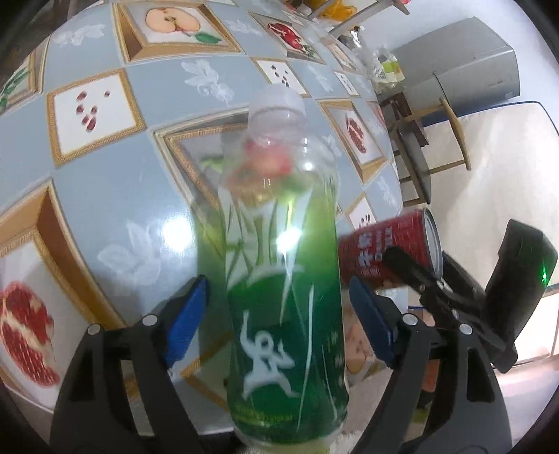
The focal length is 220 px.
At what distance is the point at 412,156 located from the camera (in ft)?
2.677

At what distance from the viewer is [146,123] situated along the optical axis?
0.111m

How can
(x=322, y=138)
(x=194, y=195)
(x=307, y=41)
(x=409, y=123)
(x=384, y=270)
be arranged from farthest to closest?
(x=409, y=123), (x=307, y=41), (x=322, y=138), (x=384, y=270), (x=194, y=195)

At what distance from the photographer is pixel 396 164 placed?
1602 mm

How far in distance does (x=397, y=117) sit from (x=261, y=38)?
1.291 meters

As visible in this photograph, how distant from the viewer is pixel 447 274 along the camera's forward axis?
6.47 inches

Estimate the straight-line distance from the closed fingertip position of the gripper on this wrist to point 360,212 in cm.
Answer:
16.2

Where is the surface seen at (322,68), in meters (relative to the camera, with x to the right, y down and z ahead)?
(0.072, -0.265, 0.295)

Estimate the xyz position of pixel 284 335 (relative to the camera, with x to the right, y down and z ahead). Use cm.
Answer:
(0.2, 4.9, 8.3)

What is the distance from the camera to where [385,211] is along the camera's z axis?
29.7cm

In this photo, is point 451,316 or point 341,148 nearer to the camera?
point 451,316

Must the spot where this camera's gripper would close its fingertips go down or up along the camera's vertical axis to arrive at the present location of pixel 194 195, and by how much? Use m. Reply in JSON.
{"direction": "up", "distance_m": 0.052}

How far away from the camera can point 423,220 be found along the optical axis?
135 millimetres

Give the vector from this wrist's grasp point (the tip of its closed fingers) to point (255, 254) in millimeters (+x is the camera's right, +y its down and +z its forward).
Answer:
(-10, -21, -39)

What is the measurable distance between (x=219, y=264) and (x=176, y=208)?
44mm

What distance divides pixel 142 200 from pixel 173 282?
2.00 inches

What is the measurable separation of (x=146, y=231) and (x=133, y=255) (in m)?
0.016

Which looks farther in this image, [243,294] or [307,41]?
[307,41]

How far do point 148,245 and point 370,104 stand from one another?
0.481m

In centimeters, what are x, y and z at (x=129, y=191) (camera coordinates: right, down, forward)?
(-8.7, -1.8, 10.1)

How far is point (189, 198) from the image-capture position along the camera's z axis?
4.93 inches

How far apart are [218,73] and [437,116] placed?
199.2 cm

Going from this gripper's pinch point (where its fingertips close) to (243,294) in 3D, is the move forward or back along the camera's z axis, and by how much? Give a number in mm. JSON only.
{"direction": "back", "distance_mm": 42}

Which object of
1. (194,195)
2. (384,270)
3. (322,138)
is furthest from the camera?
(322,138)

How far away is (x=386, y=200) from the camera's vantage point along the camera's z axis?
309 millimetres

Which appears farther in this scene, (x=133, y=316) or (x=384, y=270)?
(x=384, y=270)

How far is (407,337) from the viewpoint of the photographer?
0.209 ft
